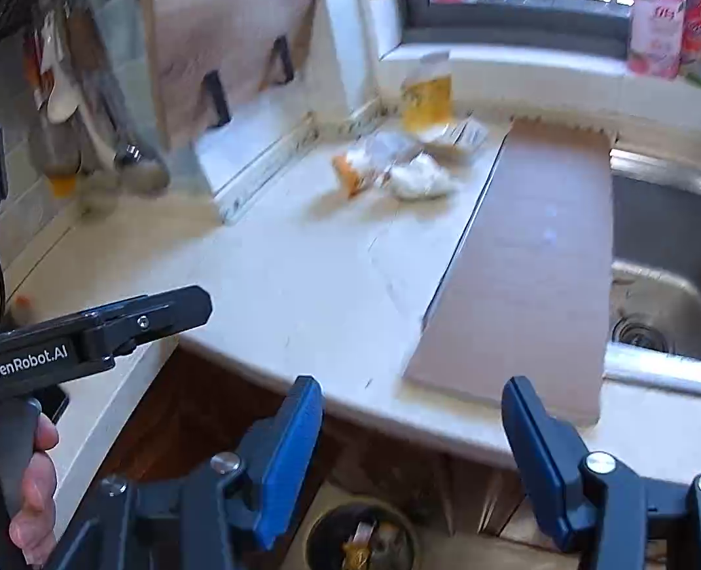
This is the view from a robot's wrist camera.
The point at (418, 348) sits 344 millimetres from the camera.
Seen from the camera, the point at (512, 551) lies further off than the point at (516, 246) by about 354 millimetres.
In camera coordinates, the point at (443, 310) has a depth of 367 millimetres.
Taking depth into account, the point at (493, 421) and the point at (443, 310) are 118 millimetres apart.
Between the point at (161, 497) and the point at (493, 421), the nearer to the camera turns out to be the point at (161, 497).
